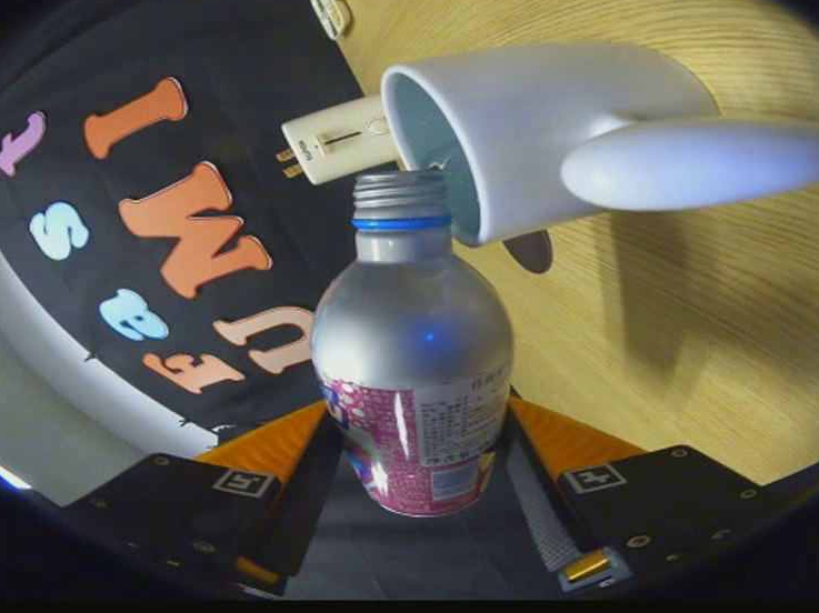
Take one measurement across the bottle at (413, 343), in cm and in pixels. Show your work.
Real span ~ 6.1 cm
Endpoints: (311, 343), (512, 343)
Span in the image = 512 - 311 = 201 px
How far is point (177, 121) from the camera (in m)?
0.63
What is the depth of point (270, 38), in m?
0.59
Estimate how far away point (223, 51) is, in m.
0.57
